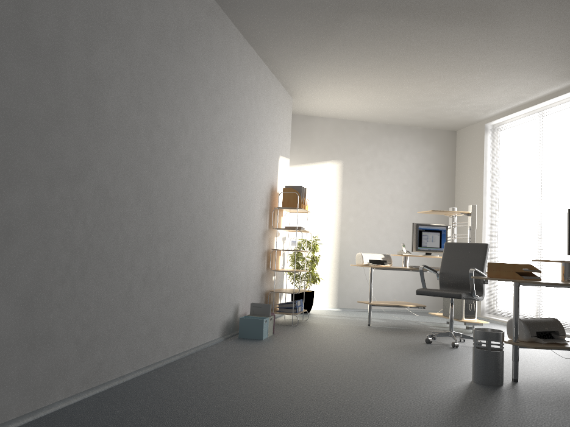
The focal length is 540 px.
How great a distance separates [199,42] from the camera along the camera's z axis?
4375mm

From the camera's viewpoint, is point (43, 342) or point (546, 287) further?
point (546, 287)

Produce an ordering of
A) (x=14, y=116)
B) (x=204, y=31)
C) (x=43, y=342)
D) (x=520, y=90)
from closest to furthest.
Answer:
1. (x=14, y=116)
2. (x=43, y=342)
3. (x=204, y=31)
4. (x=520, y=90)

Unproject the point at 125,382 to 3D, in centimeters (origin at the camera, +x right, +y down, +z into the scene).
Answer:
(-98, 104, 332)

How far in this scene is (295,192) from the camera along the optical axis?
260 inches

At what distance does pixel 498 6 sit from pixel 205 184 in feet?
9.47

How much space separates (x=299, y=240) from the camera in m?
8.28

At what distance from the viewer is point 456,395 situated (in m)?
3.42

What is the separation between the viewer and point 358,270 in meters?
8.45

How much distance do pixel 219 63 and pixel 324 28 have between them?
1.11 metres

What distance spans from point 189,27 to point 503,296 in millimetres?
5737

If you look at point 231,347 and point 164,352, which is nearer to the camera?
point 164,352

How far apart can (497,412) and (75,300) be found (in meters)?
2.44

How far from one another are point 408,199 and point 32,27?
6.99m

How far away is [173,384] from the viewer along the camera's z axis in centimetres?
334

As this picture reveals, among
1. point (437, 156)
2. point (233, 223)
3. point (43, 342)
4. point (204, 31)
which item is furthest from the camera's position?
point (437, 156)

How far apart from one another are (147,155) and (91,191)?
68 centimetres

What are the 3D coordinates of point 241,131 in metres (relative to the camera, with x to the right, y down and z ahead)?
(-0.44, -0.82, 5.44)

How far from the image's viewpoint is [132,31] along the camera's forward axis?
3.37 metres

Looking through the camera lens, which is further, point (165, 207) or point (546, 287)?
point (546, 287)

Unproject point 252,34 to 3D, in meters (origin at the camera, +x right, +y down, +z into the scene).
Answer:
(-0.32, -1.78, 5.36)

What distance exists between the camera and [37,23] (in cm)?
254

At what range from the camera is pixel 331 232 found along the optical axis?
27.5 feet
